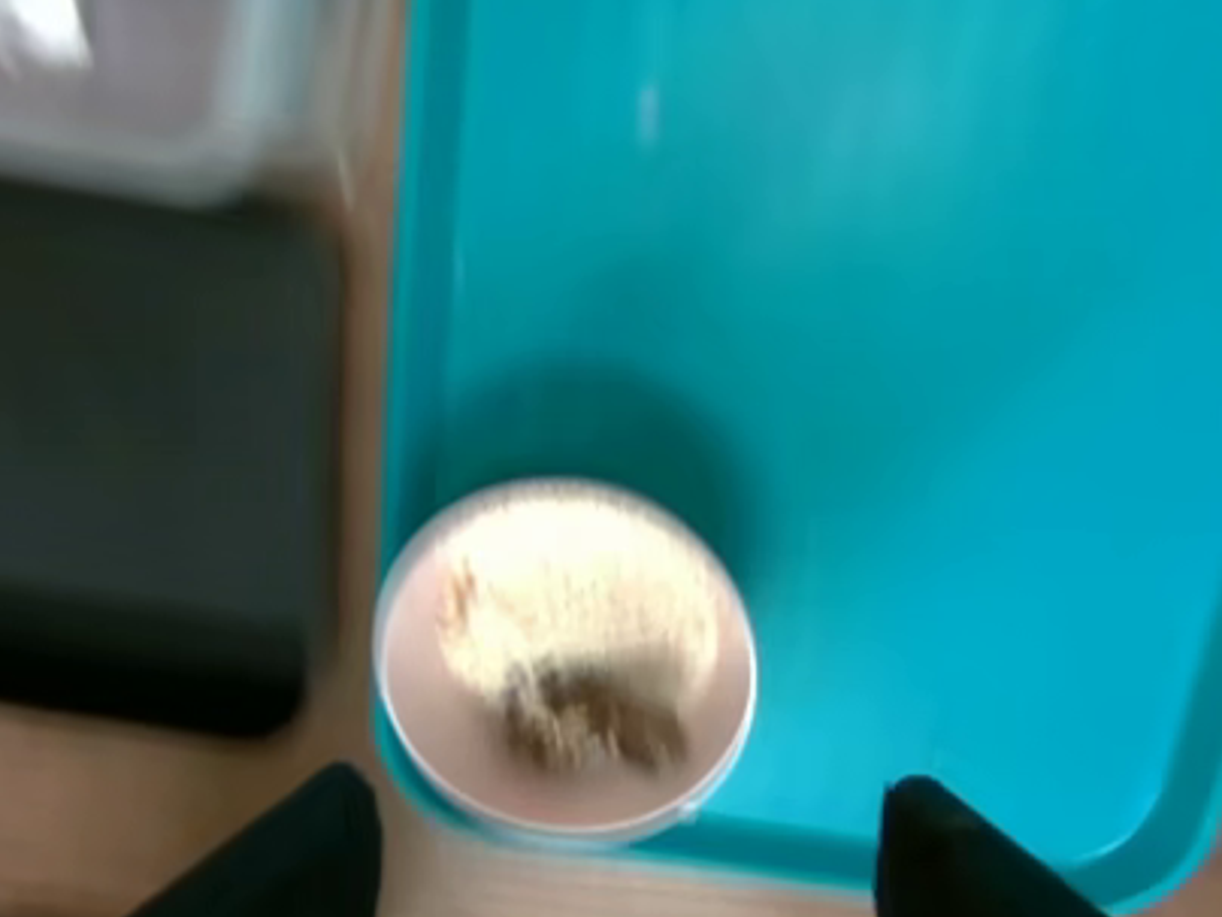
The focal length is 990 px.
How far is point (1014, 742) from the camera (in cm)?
34.9
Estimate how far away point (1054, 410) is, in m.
0.315
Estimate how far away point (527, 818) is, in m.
0.317
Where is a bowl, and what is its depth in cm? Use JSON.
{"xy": [606, 803], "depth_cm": 31.9}
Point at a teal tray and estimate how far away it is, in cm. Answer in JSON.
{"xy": [908, 210], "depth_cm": 30.2}
